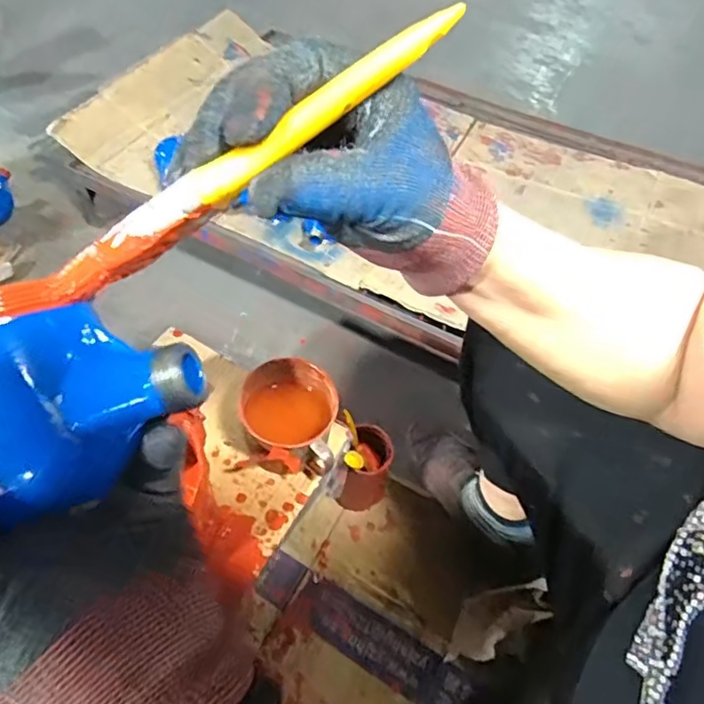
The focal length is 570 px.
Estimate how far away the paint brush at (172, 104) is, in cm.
20.8
